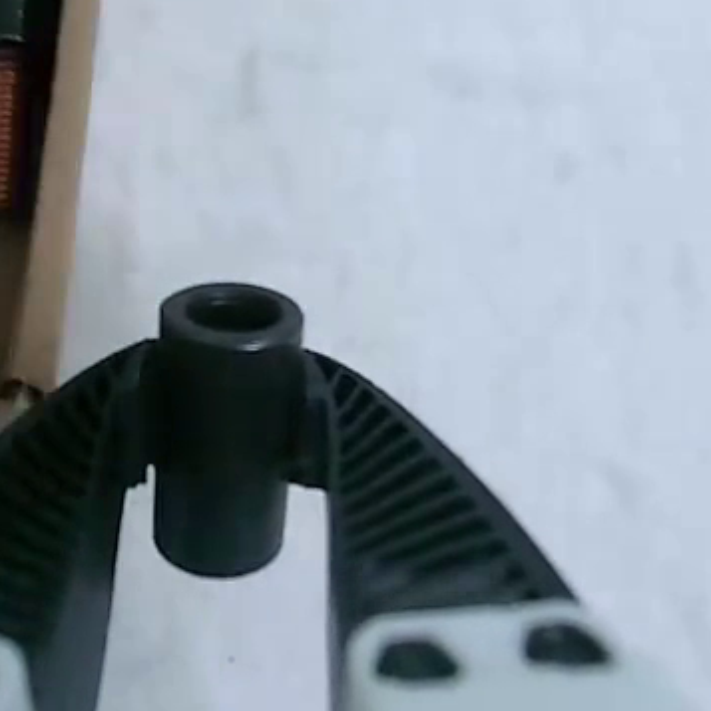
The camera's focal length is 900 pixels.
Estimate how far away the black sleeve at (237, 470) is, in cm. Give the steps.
True size: about 4.2 cm
Endpoints: (237, 283), (237, 576)
Apparent size = 576 - 283 = 293 px
Depth = focal length * true size / apparent size = 900 * 4.2 / 293 = 12.9 cm
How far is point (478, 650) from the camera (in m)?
0.076
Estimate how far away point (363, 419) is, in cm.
11.6
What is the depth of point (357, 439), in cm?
11.3
